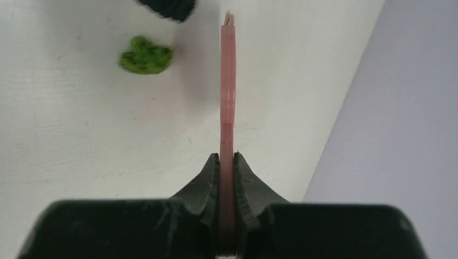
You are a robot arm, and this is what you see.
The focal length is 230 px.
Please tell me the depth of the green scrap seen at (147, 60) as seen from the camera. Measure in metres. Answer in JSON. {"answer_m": 0.221}
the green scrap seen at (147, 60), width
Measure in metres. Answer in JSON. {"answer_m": 0.037}
